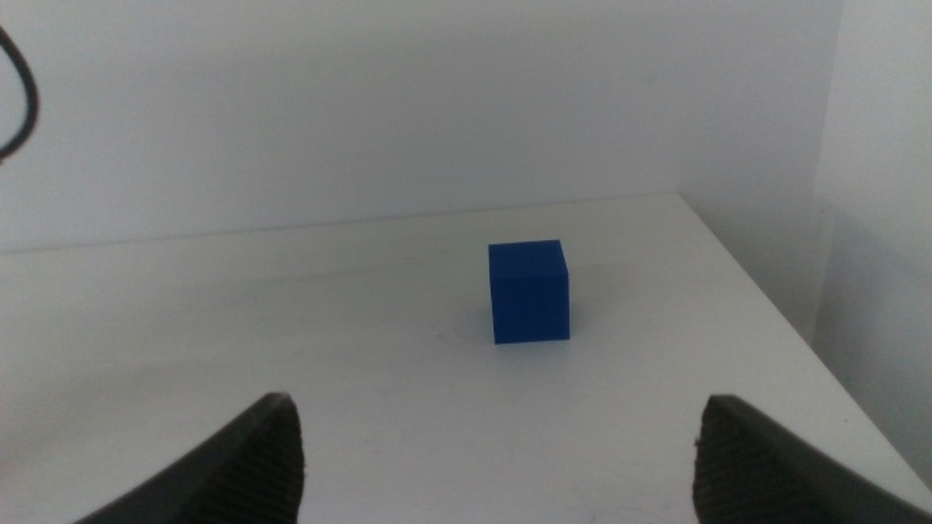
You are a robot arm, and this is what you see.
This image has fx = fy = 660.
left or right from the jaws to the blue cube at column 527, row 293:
right
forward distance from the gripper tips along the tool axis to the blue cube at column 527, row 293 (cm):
30
